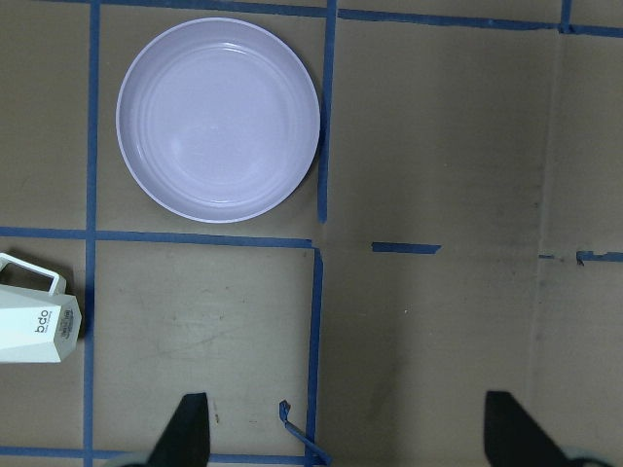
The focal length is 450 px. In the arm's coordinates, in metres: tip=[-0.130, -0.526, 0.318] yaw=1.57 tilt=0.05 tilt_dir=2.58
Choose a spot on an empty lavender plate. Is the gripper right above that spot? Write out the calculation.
Empty lavender plate: pixel (219, 118)
Going straight down, the gripper lands at: (318, 269)
Gap right in the image ≈ -0.100 m
Gap up in the image ≈ 0.161 m
Image right, in the arm's axes = (cos(yaw), sin(yaw)) = (cos(1.57), sin(1.57)) = (0.001, 1.000)
Image up, in the arm's axes = (-sin(yaw), cos(yaw)) = (-1.000, 0.001)
Move = gap right · image right + gap up · image up = -0.100 · (0.001, 1.000) + 0.161 · (-1.000, 0.001) = (-0.161, -0.100) m
New position = tip + move = (-0.130, -0.526) + (-0.161, -0.100) = (-0.291, -0.626) m
Length of the move = √((-0.161)² + (-0.100)²) = 0.190 m
Lined up (within 0.02 m)? 0.190 ≥ 0.02, so no
